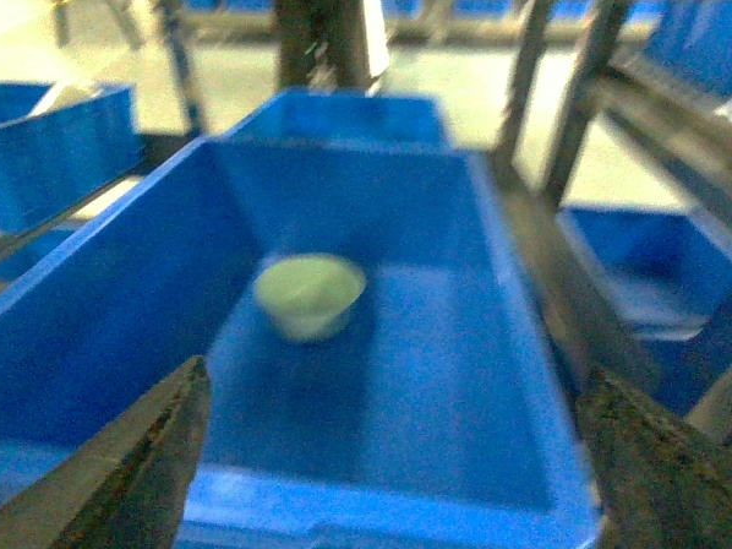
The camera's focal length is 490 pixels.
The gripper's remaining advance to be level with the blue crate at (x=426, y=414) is 25.3 cm.
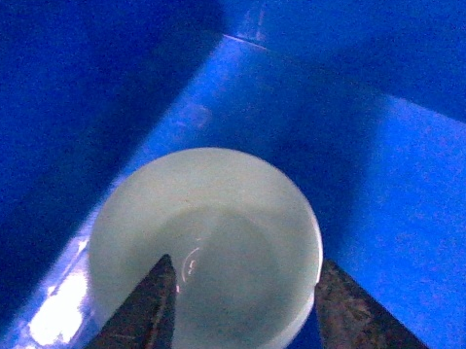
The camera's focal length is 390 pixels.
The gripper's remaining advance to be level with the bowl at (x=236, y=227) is 11.3 cm.
